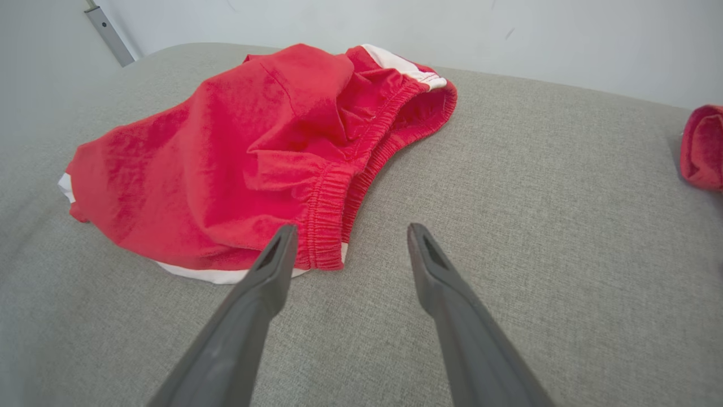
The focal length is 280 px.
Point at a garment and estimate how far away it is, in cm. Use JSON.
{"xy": [242, 158], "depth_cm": 16.8}
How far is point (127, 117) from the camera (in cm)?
30.5
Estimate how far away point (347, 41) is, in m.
0.519
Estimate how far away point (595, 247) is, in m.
0.158
